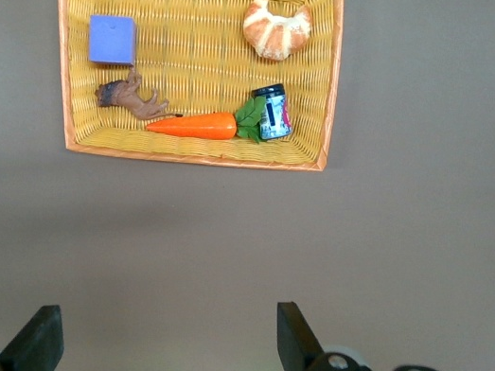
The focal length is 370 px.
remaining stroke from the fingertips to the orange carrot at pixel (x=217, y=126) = 16.4 in.
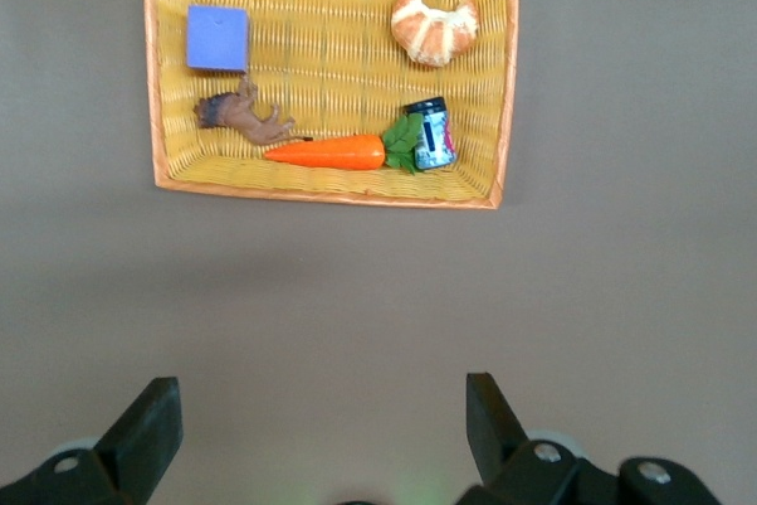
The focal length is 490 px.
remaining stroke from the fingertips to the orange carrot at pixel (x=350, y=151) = 16.6 in.
